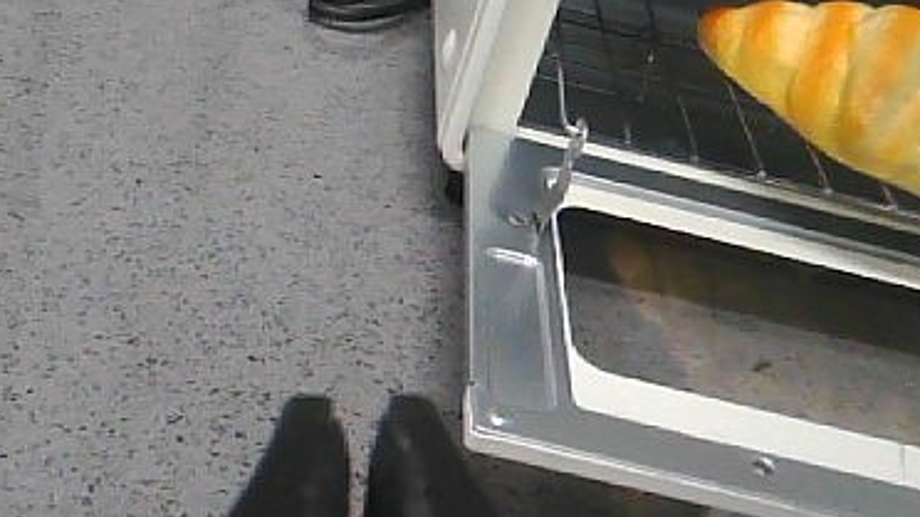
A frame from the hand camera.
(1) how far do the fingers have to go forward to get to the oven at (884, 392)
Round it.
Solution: Close to 28 cm.
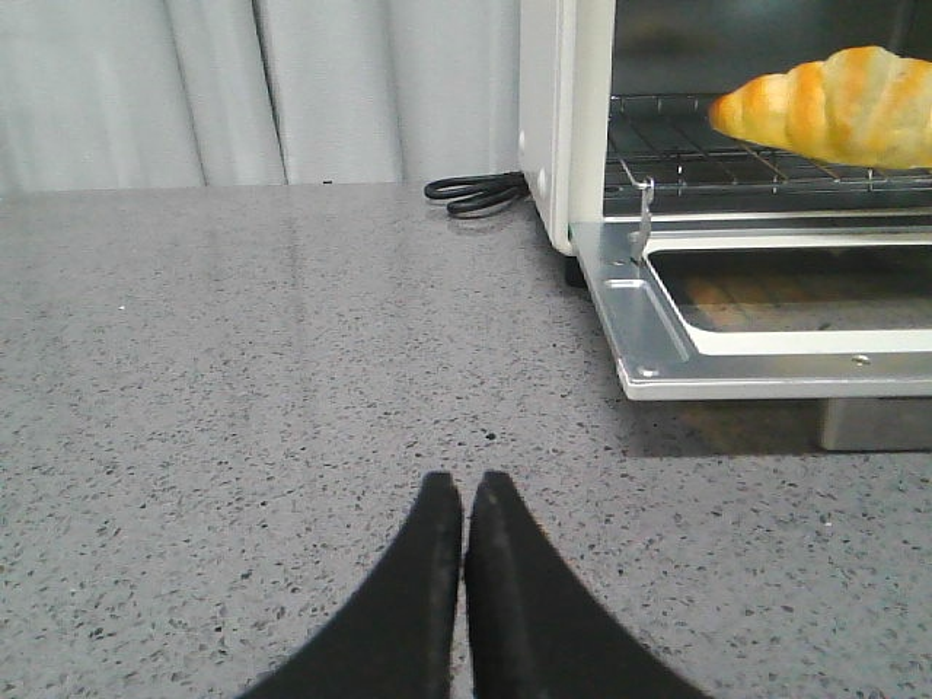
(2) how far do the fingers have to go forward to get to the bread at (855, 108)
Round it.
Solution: Close to 24 cm.
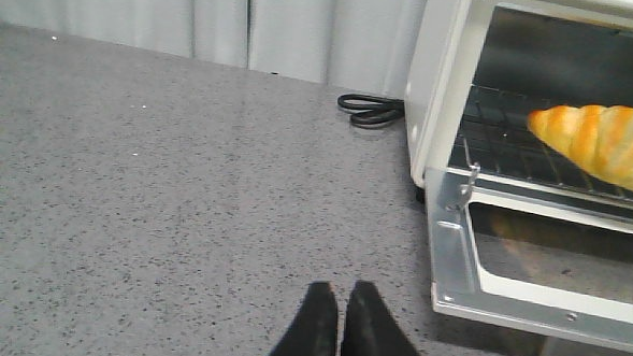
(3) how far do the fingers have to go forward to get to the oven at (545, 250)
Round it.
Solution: Close to 29 cm.
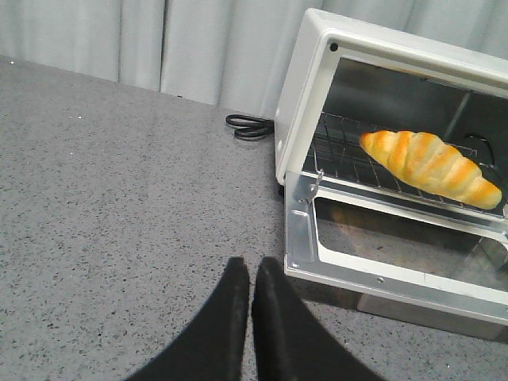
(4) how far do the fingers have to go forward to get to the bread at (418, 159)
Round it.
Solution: Close to 29 cm.
